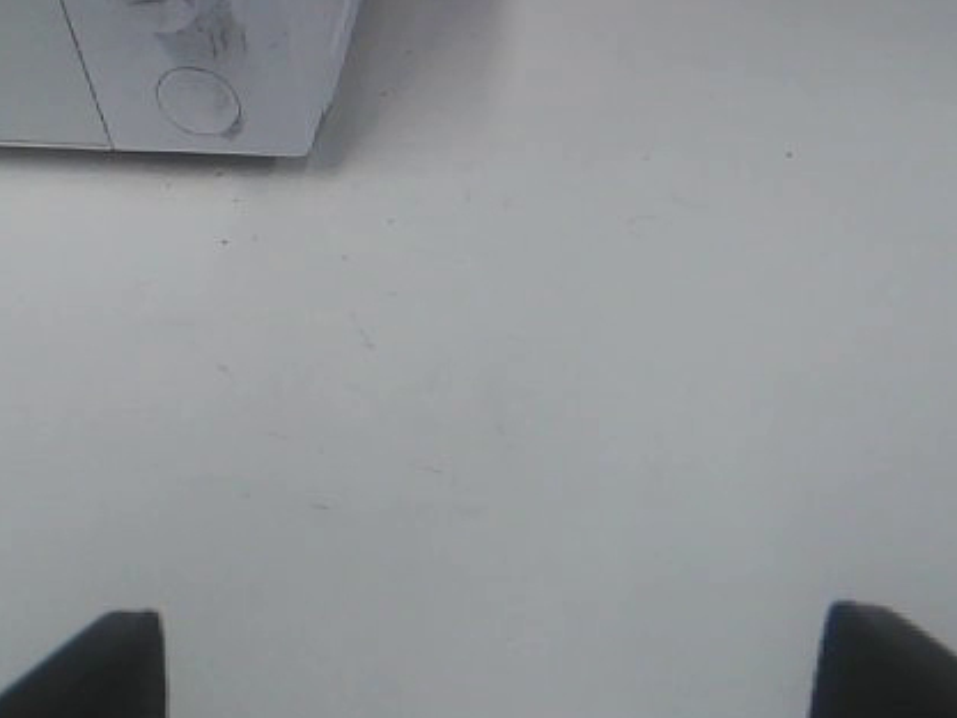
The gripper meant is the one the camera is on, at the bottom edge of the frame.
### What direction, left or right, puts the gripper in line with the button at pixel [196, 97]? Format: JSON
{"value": "left"}

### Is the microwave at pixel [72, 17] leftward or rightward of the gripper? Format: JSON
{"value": "left"}

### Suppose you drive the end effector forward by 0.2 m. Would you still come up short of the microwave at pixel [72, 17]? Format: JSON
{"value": true}

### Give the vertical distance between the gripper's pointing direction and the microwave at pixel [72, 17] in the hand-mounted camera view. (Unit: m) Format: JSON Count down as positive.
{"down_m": -0.046}

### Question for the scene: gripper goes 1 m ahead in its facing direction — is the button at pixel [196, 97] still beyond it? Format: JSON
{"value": false}

